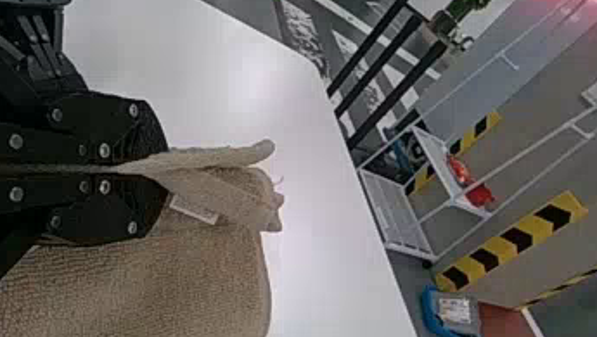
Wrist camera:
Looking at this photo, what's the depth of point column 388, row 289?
About 44.2 cm
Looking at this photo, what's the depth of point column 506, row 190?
About 189.0 cm
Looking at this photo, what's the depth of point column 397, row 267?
About 196.5 cm
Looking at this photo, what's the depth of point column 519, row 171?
About 185.9 cm
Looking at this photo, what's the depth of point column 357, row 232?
About 48.2 cm
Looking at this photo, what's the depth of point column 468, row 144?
About 217.9 cm
